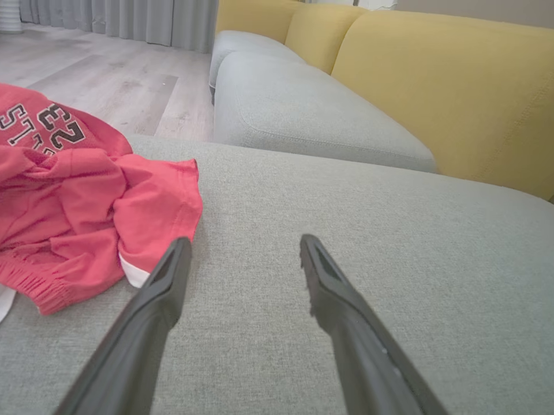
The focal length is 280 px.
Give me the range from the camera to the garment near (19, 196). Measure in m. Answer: 0.172 m.
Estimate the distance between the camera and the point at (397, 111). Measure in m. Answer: 1.055 m.
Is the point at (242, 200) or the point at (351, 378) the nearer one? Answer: The point at (351, 378).
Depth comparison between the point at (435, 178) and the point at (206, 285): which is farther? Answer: The point at (435, 178).
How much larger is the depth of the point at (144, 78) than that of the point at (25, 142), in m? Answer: 1.773 m.
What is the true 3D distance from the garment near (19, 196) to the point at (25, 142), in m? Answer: 0.043 m.
